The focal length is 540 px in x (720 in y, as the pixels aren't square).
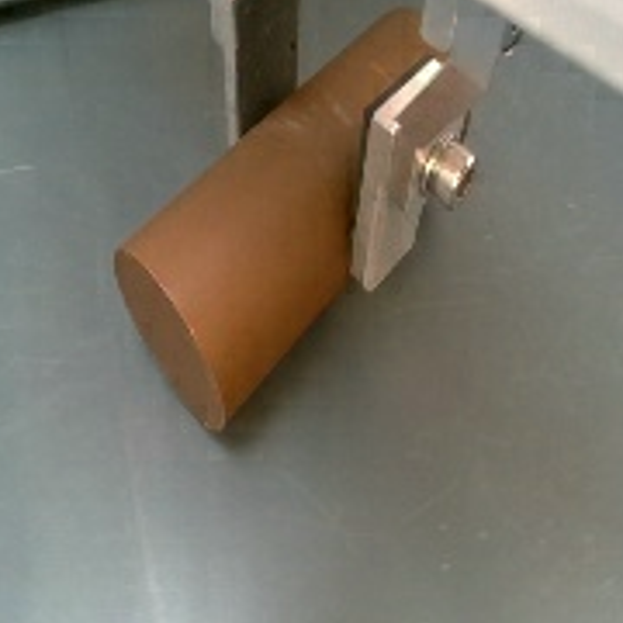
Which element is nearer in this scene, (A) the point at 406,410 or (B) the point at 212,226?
(B) the point at 212,226

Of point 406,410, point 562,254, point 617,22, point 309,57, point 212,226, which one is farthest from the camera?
point 309,57

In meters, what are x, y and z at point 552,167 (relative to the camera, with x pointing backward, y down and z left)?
(-0.192, -0.038, -0.083)

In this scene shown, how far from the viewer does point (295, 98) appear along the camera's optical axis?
0.468 feet

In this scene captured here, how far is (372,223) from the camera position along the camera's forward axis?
0.123 m

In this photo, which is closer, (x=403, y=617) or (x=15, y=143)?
(x=403, y=617)

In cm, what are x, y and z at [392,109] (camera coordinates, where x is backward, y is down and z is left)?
(-11.1, -3.1, -1.6)

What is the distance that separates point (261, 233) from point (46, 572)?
0.255ft

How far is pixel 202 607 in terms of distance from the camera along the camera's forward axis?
0.122 m

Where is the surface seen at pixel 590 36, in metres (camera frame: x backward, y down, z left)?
(-0.066, -0.025, -0.033)

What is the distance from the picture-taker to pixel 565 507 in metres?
0.137

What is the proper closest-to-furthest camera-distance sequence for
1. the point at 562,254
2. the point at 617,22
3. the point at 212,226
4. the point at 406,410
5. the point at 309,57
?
the point at 617,22
the point at 212,226
the point at 406,410
the point at 562,254
the point at 309,57

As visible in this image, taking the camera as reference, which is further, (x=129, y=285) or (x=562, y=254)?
(x=562, y=254)

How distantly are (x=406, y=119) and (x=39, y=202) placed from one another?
0.127 meters

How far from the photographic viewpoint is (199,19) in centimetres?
22.3

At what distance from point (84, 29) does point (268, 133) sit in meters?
0.130

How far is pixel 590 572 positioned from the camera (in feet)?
0.429

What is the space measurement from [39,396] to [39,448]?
0.012 m

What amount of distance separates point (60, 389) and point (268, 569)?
0.222ft

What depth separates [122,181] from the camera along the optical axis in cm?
18.0

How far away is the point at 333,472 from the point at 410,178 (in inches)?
2.28

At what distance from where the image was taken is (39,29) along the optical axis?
8.51 inches

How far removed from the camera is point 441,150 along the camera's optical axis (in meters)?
0.116
